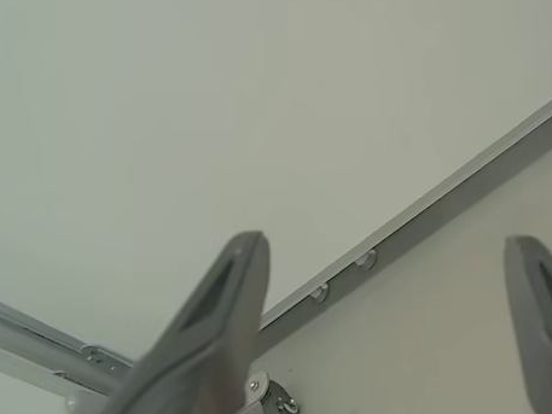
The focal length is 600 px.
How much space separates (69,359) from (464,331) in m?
0.639

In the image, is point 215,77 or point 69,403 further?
point 69,403

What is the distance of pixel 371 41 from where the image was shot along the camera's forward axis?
655 millimetres

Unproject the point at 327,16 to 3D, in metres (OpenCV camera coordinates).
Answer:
(0.058, -0.209, 0.640)

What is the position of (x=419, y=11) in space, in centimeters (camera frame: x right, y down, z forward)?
(15.8, -21.6, 62.9)

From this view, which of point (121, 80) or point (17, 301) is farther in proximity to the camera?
point (17, 301)

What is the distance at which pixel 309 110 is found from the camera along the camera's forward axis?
720 millimetres

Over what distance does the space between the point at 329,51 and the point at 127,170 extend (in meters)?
0.306

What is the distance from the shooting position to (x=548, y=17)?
622 mm

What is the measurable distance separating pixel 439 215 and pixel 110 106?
19.84 inches

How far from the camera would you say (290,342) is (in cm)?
104.9

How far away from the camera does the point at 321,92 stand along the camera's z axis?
70.1 centimetres

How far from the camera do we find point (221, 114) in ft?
2.392

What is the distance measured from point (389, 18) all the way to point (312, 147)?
0.195 metres

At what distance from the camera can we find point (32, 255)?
2.929 ft

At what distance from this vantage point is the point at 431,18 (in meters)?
0.634

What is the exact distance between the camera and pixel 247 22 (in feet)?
2.131

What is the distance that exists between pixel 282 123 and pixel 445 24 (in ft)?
0.748

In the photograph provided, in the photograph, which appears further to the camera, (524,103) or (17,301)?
(17,301)

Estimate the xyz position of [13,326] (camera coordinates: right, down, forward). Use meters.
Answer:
(-0.396, 0.183, 0.970)

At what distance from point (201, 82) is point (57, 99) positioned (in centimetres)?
16.8
